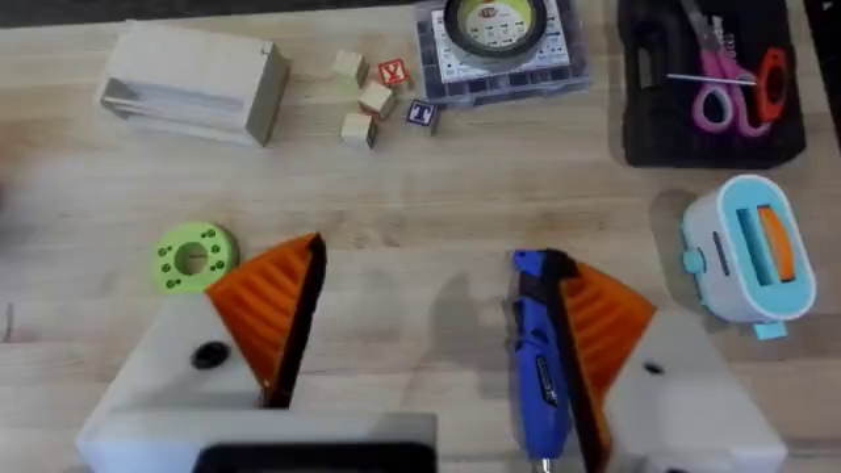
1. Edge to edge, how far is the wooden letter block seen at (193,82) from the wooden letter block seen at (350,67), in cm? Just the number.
5.9
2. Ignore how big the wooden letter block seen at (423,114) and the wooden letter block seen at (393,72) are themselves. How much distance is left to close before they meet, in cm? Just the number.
2.9
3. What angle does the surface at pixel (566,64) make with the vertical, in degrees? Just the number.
82
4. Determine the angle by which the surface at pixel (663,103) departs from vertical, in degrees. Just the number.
80
